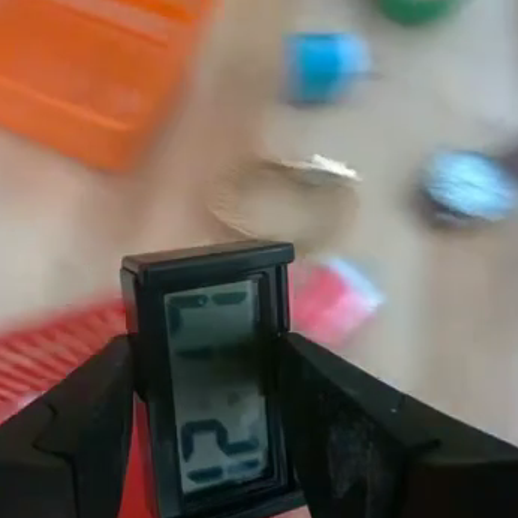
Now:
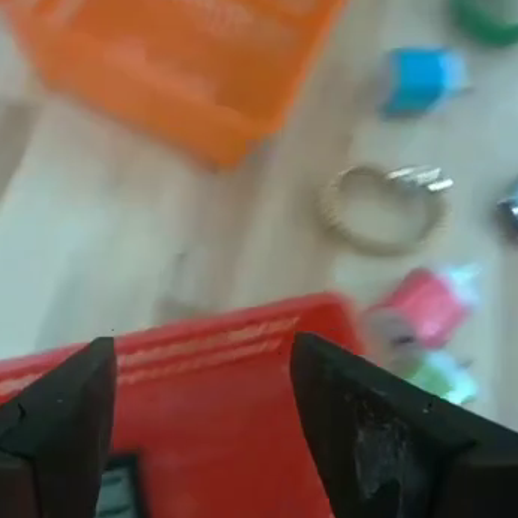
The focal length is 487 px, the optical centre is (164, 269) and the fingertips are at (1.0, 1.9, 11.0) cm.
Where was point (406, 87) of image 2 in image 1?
[302, 73]
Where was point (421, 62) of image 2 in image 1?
[319, 47]
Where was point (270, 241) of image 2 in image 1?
[160, 244]
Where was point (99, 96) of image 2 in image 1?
out of view
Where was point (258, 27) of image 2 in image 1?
[141, 26]
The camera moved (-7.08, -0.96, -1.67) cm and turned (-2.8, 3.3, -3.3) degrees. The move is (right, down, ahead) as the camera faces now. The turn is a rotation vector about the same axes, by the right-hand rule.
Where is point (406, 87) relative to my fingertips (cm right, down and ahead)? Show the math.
Same point in image 1: (302, 73)
Lens distortion: small
Without the rotation = (302, 73) rotated by (2.8, -3.3, 3.3) degrees = (286, 56)
Shift in x = 286 − 406 = -120 px
Pixels from centre = 286 − 164 = 122 px
Depth = (focal length × move right − pixels from centre × move ahead) ÷ shift = (487 × (-7.08) − 122 × (-1.67)) ÷ (-120) = (-3447.96 − (-203.74)) ÷ (-120) = -3244.22 ÷ (-120) = 27.0 cm
Right of the camera ≈ 13.5 cm
Down from the camera ≈ -10.2 cm
Offset = (right, down, depth) − fingertips = (13.5, -10.2, 27.0) − (1.0, 1.9, 11.0) = (12.5, -12.1, 16.0) cm
Would closing now pinch that exact spot? no
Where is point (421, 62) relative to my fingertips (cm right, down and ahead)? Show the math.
Same point in image 1: (319, 47)
Lens distortion: small
Without the rotation = (319, 47) rotated by (2.8, -3.3, 3.3) degrees = (305, 30)
Shift in x = 305 − 421 = -116 px
Pixels from centre = 305 − 164 = 141 px
Depth = (focal length × move right − pixels from centre × move ahead) ÷ shift = (487 × (-7.08) − 141 × (-1.67)) ÷ (-116) = (-3447.96 − (-235.47)) ÷ (-116) = -3212.49 ÷ (-116) = 27.7 cm
Right of the camera ≈ 14.7 cm
Down from the camera ≈ -12.0 cm
Offset = (right, down, depth) − fingertips = (14.7, -12.0, 27.7) − (1.0, 1.9, 11.0) = (13.7, -13.9, 16.7) cm
Would closing now pinch that exact spot? no
